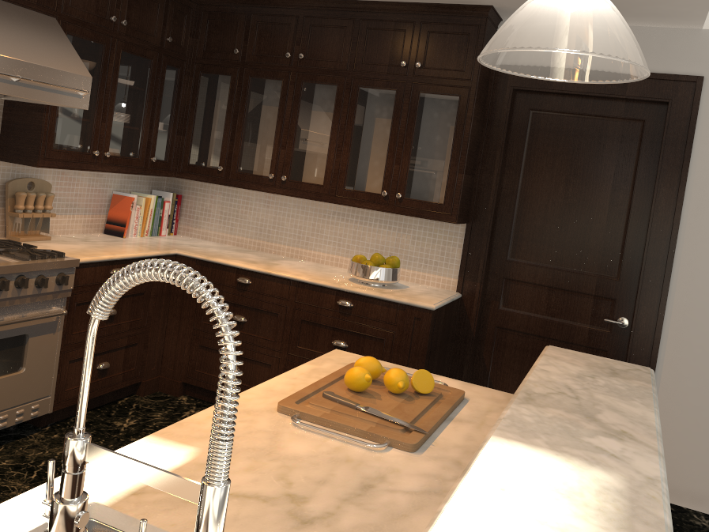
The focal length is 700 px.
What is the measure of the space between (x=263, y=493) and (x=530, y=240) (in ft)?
10.4

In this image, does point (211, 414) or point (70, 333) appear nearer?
point (211, 414)

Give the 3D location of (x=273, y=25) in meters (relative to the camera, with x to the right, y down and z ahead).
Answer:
(-0.53, -1.55, 4.38)

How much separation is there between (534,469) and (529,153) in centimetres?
324

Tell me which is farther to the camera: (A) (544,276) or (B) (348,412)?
(A) (544,276)

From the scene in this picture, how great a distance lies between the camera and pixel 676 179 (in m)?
3.86

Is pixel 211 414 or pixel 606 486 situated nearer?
pixel 606 486

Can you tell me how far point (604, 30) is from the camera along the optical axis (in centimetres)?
119

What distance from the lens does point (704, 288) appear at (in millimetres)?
3863

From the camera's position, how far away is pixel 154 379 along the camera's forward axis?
4424mm

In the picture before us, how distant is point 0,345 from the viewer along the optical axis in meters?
3.26

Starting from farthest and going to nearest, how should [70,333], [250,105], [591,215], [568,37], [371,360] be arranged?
[250,105] → [591,215] → [70,333] → [371,360] → [568,37]

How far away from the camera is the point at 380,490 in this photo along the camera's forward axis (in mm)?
1502

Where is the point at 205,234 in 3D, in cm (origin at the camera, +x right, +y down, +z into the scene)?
(-107, -23, 501)

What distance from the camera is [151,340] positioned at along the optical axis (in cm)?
433

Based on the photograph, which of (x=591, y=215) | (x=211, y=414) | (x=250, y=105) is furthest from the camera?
(x=250, y=105)

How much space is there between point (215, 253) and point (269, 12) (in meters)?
1.60

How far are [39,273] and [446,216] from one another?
2191mm

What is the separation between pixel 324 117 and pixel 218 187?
3.58 ft

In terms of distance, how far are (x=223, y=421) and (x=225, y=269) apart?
3624 mm

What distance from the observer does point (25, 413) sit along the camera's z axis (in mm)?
3478

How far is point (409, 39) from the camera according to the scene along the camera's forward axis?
4043 mm

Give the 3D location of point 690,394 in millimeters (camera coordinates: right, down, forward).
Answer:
(1827, 694, 3937)
